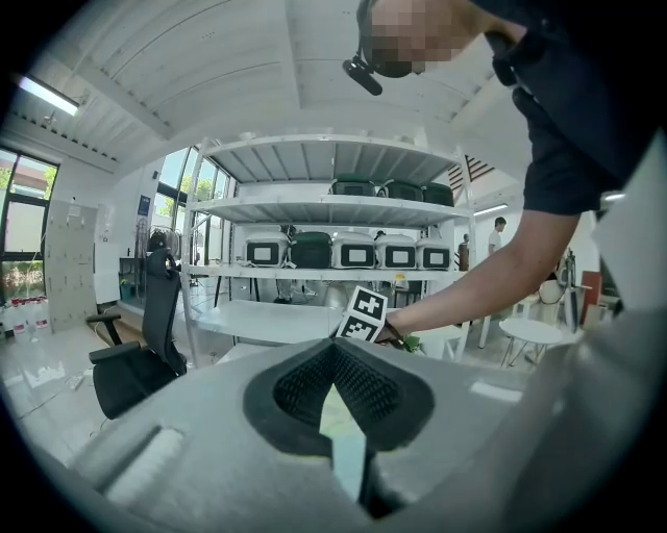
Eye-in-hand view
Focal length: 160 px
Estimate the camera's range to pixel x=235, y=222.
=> 1.35 m.
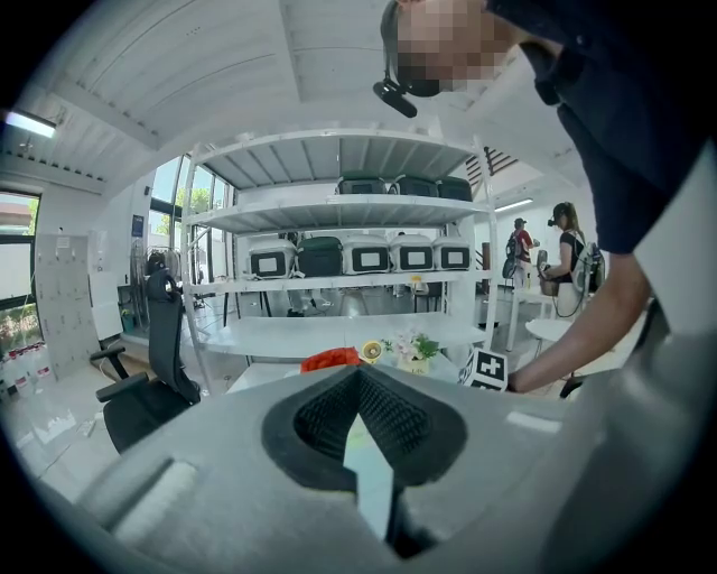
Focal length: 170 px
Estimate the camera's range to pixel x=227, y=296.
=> 1.93 m.
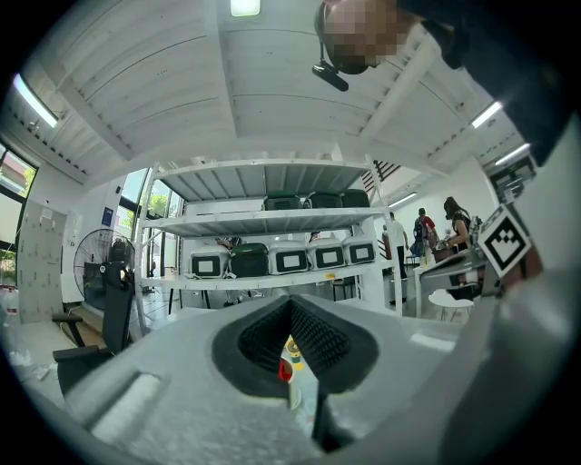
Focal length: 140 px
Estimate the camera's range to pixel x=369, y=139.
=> 1.75 m.
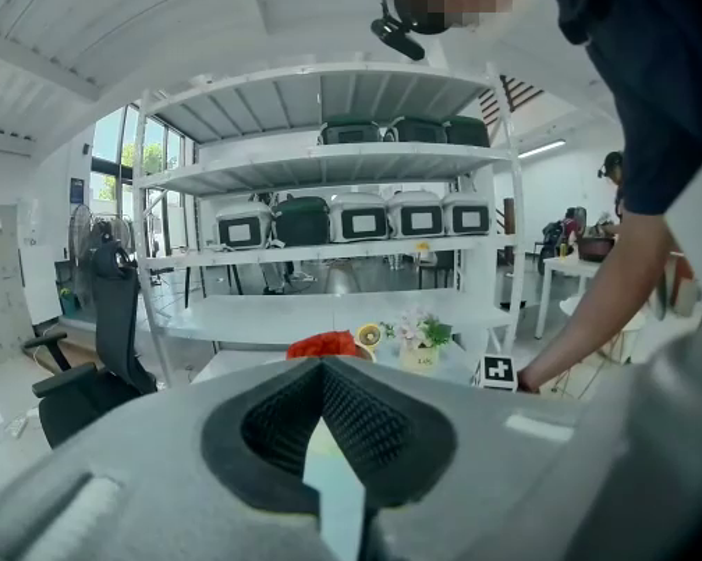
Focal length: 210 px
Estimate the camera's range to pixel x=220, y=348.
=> 1.54 m.
